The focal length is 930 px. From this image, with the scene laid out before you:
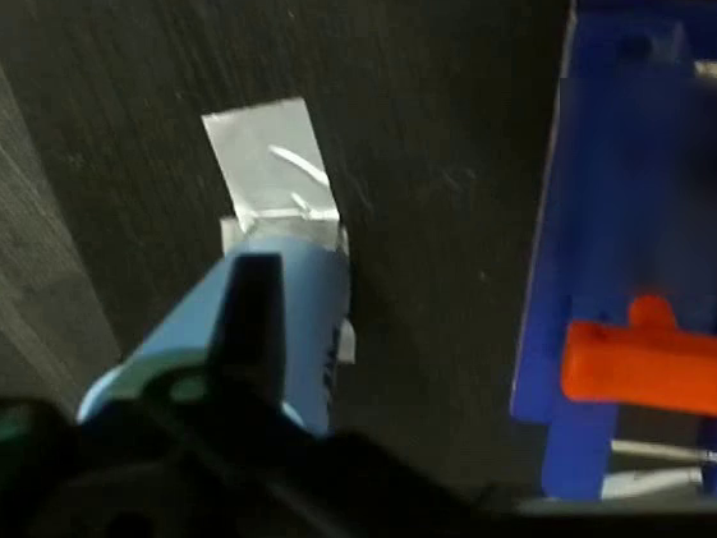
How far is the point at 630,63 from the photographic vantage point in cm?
29.7

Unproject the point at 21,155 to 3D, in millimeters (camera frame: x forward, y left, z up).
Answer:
(1583, 564, 192)

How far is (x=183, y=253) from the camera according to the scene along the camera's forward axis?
0.46 meters

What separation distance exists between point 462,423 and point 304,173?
160mm

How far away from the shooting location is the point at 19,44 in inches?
16.58

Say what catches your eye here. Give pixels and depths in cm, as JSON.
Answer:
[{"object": "cup", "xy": [315, 302], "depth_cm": 36.7}]

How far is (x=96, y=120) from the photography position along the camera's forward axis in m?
0.43

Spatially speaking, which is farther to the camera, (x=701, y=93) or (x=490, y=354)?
(x=490, y=354)

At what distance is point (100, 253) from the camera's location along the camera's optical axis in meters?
0.47

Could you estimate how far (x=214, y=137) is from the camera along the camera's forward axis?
0.43 m

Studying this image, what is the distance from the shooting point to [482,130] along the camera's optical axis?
397mm

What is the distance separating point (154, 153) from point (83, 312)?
1380 mm

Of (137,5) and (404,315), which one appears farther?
(404,315)

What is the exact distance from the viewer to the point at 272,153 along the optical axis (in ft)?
1.39

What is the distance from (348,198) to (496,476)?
7.11 inches

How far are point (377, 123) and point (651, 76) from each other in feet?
0.46

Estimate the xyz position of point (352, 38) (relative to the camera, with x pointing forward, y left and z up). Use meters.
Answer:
(0.387, 0.002, 0.096)
